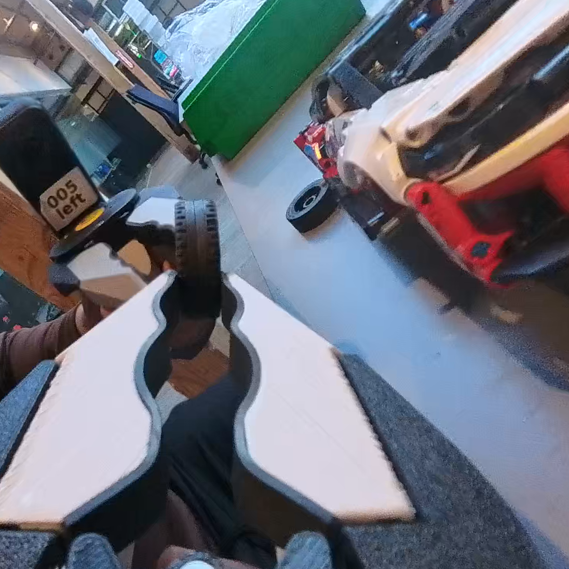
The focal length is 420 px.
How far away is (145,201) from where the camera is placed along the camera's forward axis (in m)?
0.261

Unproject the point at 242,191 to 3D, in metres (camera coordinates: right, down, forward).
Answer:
(-0.059, -0.116, 0.535)

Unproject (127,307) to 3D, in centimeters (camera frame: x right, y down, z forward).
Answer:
(-4.3, 0.6, 10.7)

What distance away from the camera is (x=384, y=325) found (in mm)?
221

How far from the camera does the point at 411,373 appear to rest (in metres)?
0.193

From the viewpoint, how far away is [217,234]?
0.135 meters

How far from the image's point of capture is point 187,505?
12.99 inches

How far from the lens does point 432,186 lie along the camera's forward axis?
11.7 centimetres

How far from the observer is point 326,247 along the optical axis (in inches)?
12.17

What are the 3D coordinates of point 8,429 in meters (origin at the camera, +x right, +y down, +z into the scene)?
(-0.051, 0.026, 0.067)

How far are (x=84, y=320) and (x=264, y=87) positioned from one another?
0.476 meters

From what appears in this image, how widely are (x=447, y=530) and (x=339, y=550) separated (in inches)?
0.65

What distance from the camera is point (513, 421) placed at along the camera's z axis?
0.154m

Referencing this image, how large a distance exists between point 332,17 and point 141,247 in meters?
0.518

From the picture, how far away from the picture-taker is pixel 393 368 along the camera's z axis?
0.200 metres
